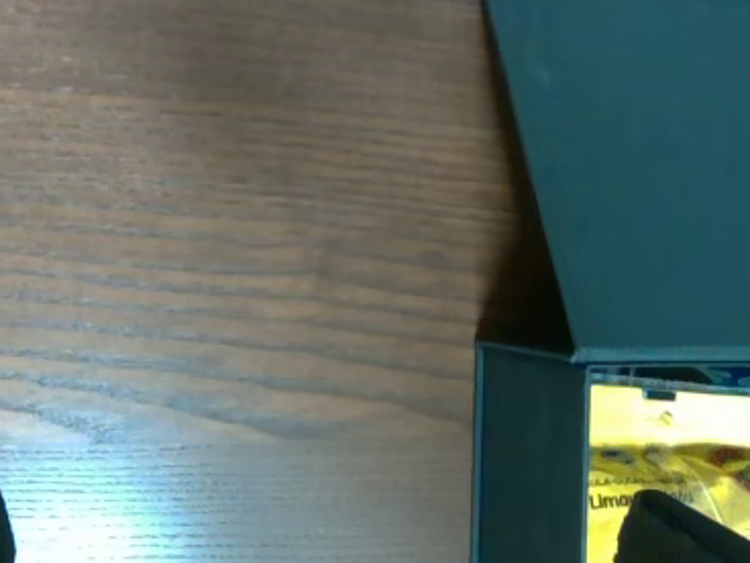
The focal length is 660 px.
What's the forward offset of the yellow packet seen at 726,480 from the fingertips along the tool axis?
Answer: 11.7 centimetres
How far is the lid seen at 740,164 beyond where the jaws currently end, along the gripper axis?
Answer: 18.6 centimetres
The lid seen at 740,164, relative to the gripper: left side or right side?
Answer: Right
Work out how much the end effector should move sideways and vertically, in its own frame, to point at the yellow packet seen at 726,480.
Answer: 15.5 centimetres right / 9.9 centimetres down
